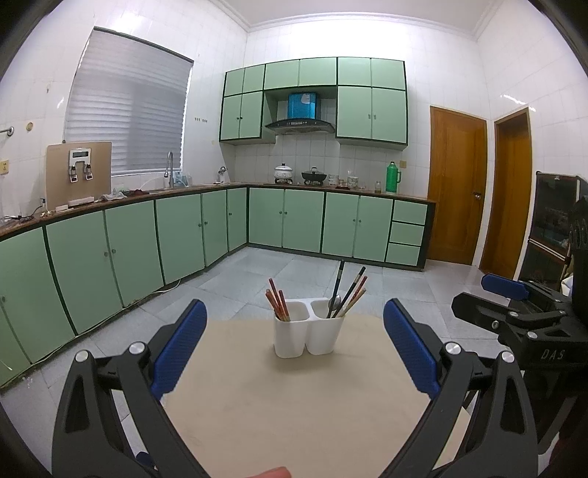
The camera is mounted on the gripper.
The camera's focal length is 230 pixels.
- Compute the depth of the spot at pixel 349,86 in camera coordinates.
- 6.6 ft
- depth of the spot at pixel 230,134
- 8.6 ft
- Measure how far the spot at pixel 410,183 and the spot at pixel 164,135 are from each other.
- 9.4 ft
